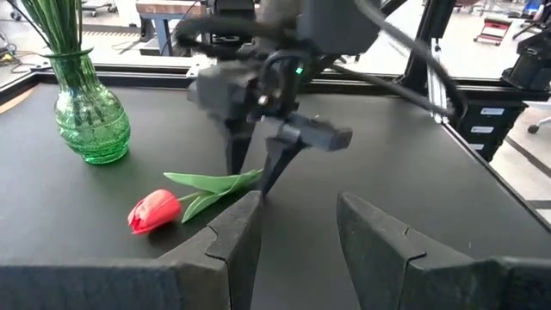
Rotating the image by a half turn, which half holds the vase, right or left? right
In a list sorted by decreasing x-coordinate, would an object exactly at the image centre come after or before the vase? before
